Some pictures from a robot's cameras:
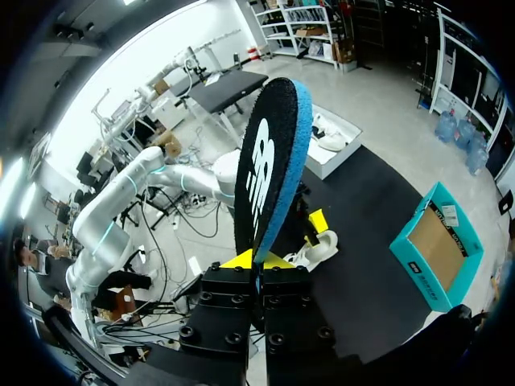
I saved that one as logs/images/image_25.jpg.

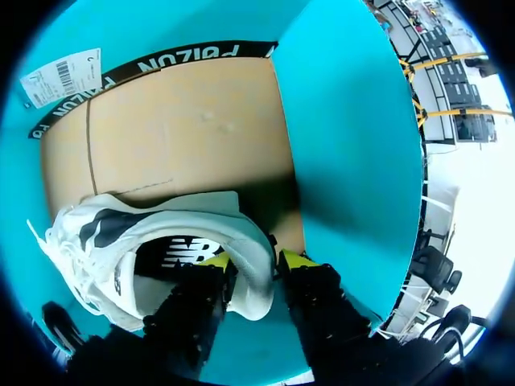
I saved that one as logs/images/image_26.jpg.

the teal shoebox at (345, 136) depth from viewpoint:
11 cm
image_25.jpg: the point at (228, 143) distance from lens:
226 cm
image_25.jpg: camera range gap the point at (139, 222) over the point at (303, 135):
210 cm
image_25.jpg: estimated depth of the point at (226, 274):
8 cm
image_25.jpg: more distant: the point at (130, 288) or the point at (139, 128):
the point at (139, 128)
